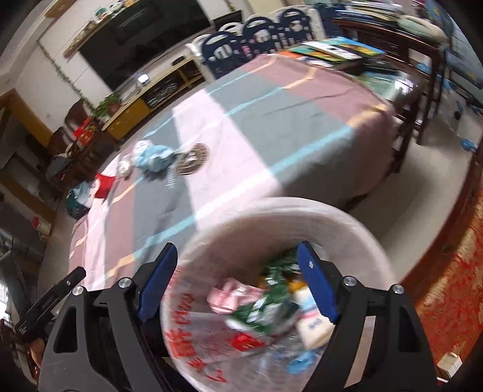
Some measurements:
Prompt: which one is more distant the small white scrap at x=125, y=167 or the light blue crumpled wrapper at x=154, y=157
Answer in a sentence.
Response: Of the small white scrap at x=125, y=167 and the light blue crumpled wrapper at x=154, y=157, the camera is farther from the small white scrap.

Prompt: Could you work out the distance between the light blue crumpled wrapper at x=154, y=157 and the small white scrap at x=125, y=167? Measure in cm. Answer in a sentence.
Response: The Euclidean distance from the light blue crumpled wrapper at x=154, y=157 to the small white scrap at x=125, y=167 measures 15.6 centimeters.

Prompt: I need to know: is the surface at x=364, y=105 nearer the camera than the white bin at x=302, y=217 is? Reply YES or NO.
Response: NO

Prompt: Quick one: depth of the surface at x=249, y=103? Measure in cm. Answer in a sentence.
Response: The surface at x=249, y=103 lies at roughly 39.4 centimeters from the camera.

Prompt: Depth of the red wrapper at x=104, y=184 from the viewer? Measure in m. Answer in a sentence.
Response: Seen from the camera, the red wrapper at x=104, y=184 lies at a depth of 0.467 meters.

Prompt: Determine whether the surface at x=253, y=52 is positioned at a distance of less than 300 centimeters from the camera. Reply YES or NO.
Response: YES

